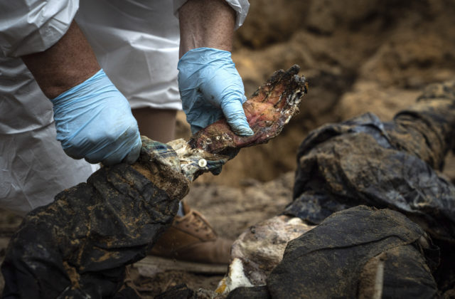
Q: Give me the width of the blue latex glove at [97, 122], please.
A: about 10.7 cm
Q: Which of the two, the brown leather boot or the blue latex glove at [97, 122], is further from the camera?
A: the brown leather boot
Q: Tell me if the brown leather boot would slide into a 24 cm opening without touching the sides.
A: yes
